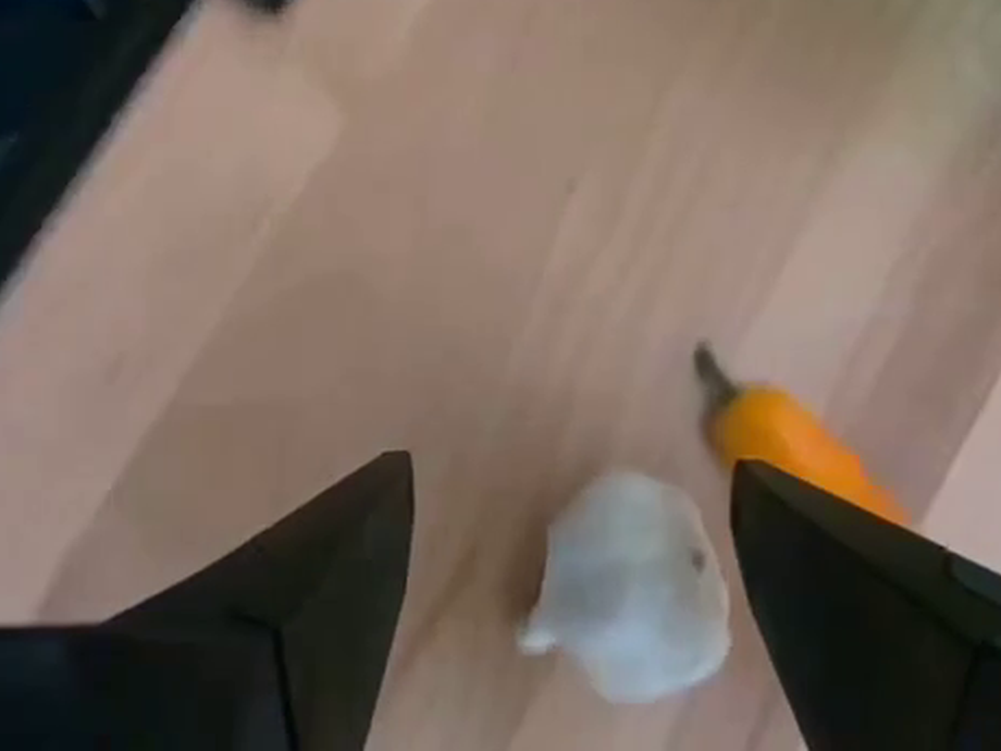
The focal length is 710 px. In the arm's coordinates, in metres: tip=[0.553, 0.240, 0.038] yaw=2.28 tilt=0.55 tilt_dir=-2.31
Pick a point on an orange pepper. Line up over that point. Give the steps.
Orange pepper: at (764, 427)
Going straight down, the gripper lands at: (582, 483)
Error right in the image ≈ 0.033 m
Error up in the image ≈ 0.010 m
Image right, in the arm's axes = (cos(yaw), sin(yaw)) = (cos(2.28), sin(2.28)) = (-0.651, 0.759)
Image up, in the arm's axes = (-sin(yaw), cos(yaw)) = (-0.759, -0.651)
Move = error right * image right + error up * image up = 0.033 * (-0.651, 0.759) + 0.010 * (-0.759, -0.651) = (-0.029, 0.019) m
Target = tip + move = (0.553, 0.240) + (-0.029, 0.019) = (0.524, 0.259) m
Length of the move = sqrt((-0.029)^2 + 0.019^2) = 0.035 m
Lined up already (within 0.02 m)? 0.035 >= 0.02, so no
